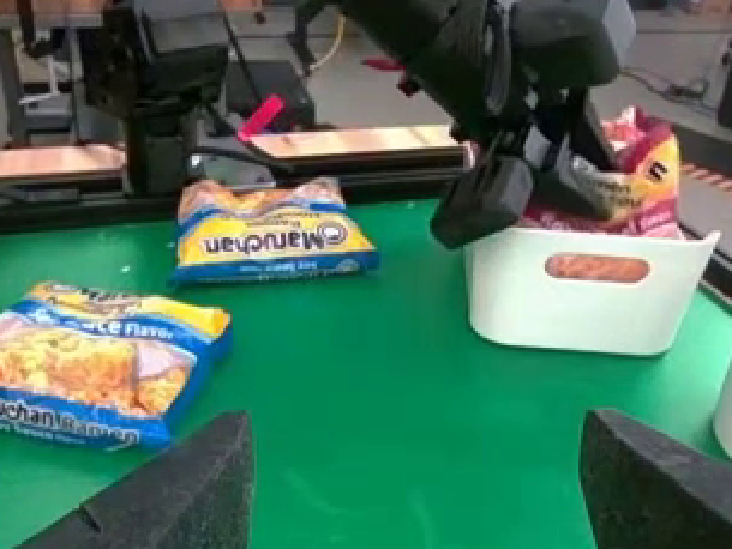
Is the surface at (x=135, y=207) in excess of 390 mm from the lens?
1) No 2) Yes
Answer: 2
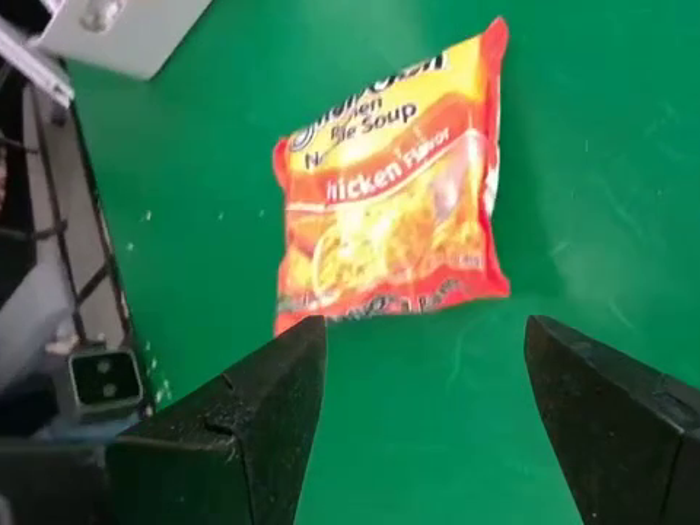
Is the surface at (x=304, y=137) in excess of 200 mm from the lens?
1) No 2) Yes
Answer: 2
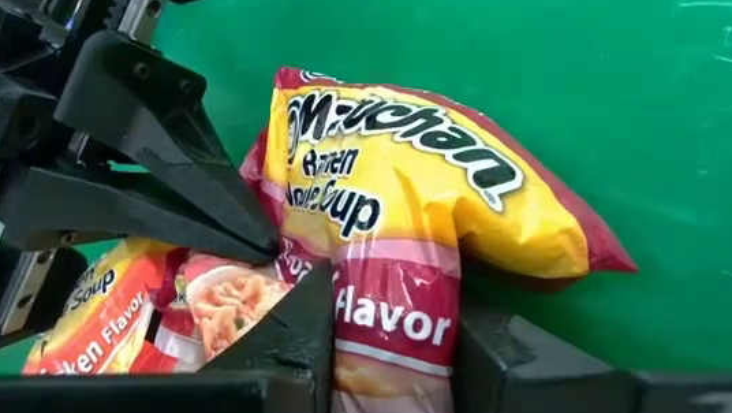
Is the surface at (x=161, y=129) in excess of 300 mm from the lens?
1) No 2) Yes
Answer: 1
